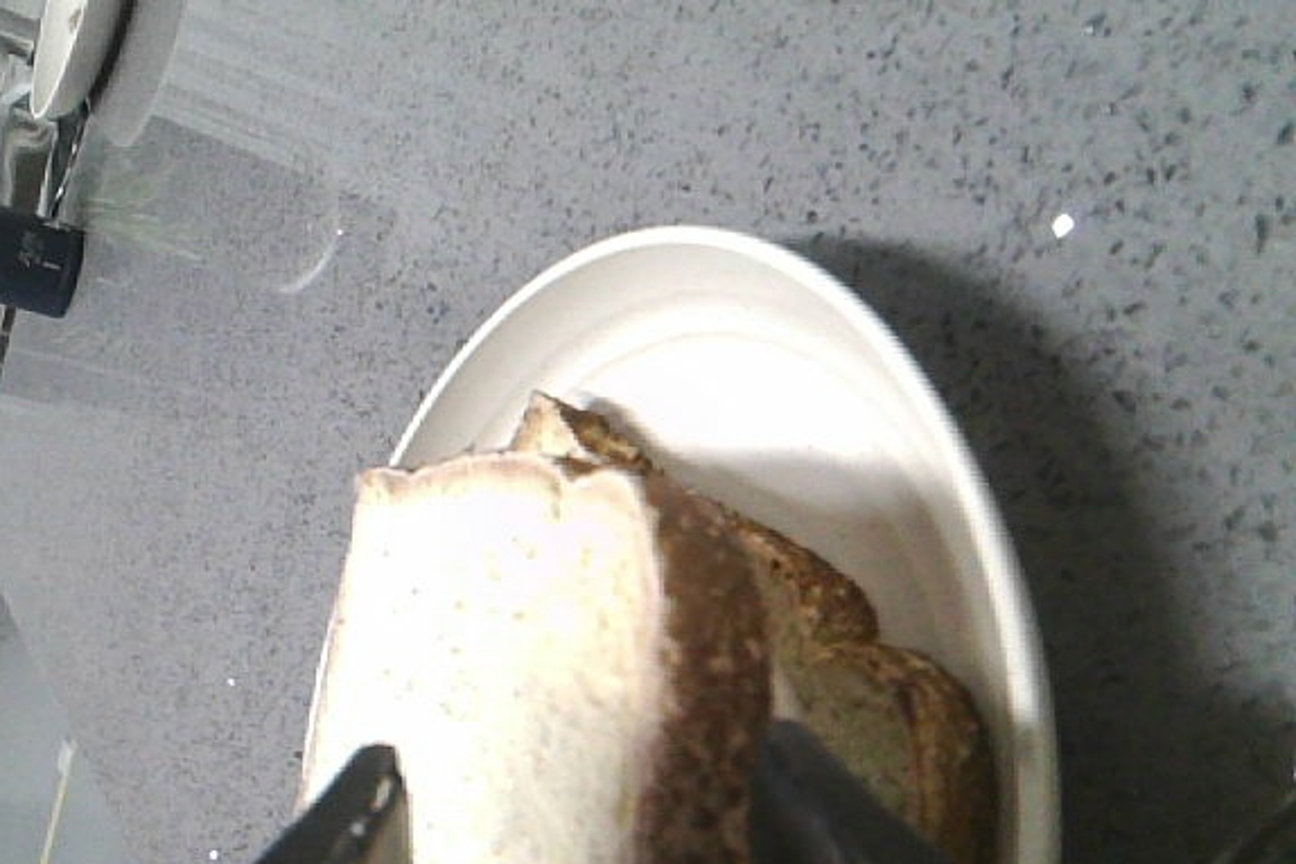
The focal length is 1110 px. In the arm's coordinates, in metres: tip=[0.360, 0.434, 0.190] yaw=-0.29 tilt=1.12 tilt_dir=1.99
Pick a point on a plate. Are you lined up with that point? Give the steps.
Plate: at (771, 389)
Going straight down, the gripper lands at: (955, 850)
Offset right in the picture ≈ -0.027 m
Offset up in the picture ≈ 0.084 m
Picture right, in the arm's axes = (cos(yaw), sin(yaw)) = (cos(-0.29), sin(-0.29)) = (0.958, -0.286)
Picture up, in the arm's axes = (-sin(yaw), cos(yaw)) = (0.286, 0.958)
Move = offset right × picture right + offset up × picture up = -0.027 × (0.958, -0.286) + 0.084 × (0.286, 0.958) = (-0.002, 0.088) m
Target = tip + move = (0.360, 0.434) + (-0.002, 0.088) = (0.358, 0.522) m
Length of the move = √((-0.002)² + 0.088²) = 0.088 m
Lined up (within 0.02 m)? 0.088 ≥ 0.02, so no
